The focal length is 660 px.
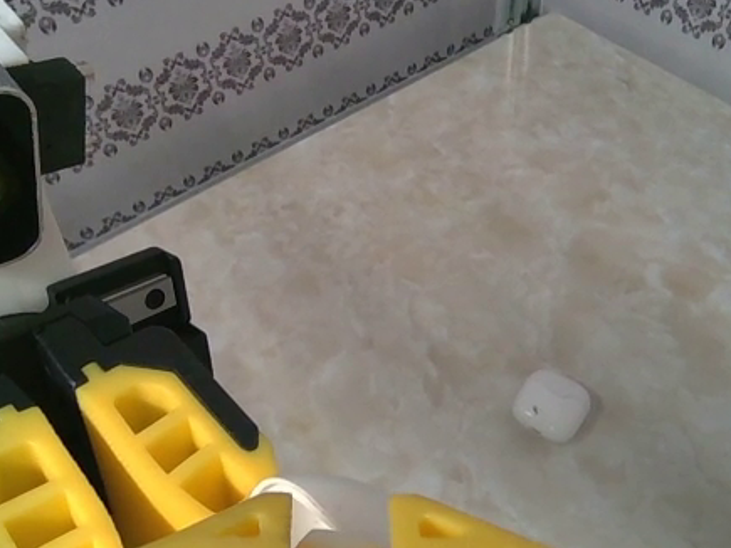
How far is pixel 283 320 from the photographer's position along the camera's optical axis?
0.539 metres

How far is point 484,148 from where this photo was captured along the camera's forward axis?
2.112ft

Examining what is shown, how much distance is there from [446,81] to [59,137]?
626 mm

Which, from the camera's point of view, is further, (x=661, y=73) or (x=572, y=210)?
(x=661, y=73)

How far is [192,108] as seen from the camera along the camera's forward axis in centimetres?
66.1

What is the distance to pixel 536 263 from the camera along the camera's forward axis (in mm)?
550

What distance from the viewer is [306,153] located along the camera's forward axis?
26.19 inches

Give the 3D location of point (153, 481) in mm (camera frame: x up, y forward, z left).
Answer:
(-39, 122, 40)

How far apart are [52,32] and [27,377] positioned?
489 mm

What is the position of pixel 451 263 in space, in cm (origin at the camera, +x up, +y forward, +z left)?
(0.9, 55.9, -7.1)

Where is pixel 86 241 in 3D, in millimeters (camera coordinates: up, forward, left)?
(34, 682, 293)

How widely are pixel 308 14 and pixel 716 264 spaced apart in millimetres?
447

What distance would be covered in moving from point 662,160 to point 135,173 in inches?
20.06

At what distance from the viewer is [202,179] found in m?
0.724

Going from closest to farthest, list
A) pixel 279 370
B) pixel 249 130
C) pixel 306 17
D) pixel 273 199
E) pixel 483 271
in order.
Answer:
pixel 279 370, pixel 483 271, pixel 273 199, pixel 306 17, pixel 249 130

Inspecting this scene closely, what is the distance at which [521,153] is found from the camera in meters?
0.633

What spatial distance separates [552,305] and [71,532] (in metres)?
0.455

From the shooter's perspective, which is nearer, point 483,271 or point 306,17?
point 483,271

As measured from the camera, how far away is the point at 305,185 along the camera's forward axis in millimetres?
636

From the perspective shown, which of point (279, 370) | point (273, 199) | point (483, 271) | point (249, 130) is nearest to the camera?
point (279, 370)

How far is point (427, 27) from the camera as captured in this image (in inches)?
30.59

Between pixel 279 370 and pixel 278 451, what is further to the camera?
pixel 279 370
